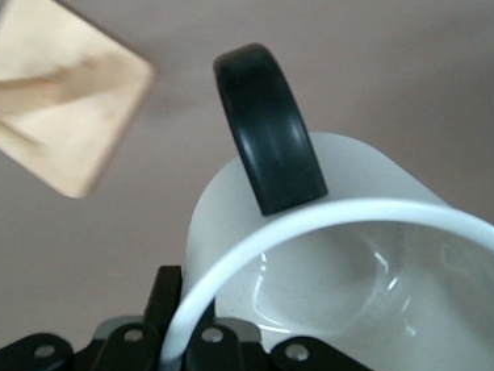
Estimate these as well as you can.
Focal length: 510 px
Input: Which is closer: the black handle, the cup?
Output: the black handle
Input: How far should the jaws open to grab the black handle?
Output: 1.5 centimetres
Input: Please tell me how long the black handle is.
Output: 3.7 centimetres
